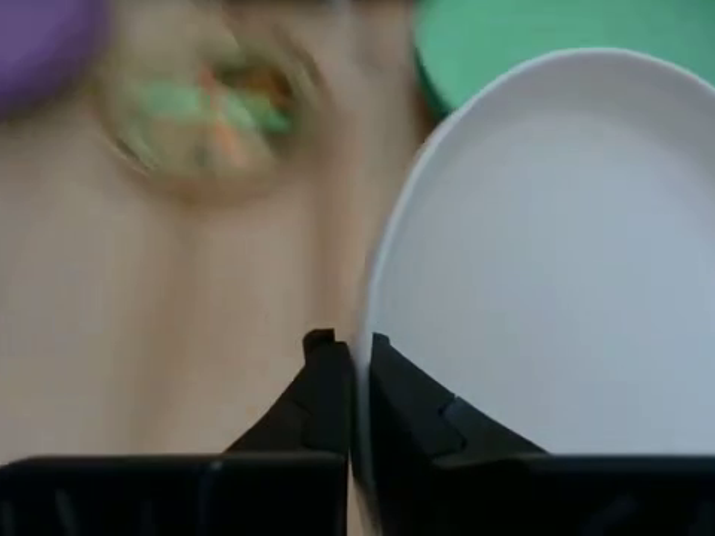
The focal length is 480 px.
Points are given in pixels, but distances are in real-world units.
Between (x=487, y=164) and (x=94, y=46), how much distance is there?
349mm

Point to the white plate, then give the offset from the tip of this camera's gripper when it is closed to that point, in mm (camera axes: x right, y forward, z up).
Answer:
(586, 253), offset (70, 46, 24)

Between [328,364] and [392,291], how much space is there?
36 millimetres

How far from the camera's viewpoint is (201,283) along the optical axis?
0.273 m

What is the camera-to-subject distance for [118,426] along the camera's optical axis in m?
0.230

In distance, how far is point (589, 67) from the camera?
0.148m

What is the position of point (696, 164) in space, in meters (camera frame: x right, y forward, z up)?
(0.113, 0.172, 0.035)

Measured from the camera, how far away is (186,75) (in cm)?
35.2

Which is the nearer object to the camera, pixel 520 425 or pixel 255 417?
pixel 520 425

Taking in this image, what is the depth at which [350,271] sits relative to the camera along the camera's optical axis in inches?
11.31

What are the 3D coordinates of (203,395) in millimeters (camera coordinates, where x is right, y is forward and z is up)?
(-80, 243, -66)

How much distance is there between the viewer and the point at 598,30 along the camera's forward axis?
0.388 metres

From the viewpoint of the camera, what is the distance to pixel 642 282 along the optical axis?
16.4cm

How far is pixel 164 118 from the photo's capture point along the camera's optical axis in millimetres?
329

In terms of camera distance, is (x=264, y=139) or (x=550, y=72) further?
(x=264, y=139)

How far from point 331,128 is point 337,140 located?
0.038ft

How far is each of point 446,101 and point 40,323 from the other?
27.5 cm

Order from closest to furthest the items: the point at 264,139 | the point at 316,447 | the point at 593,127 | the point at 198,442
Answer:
the point at 316,447, the point at 593,127, the point at 198,442, the point at 264,139
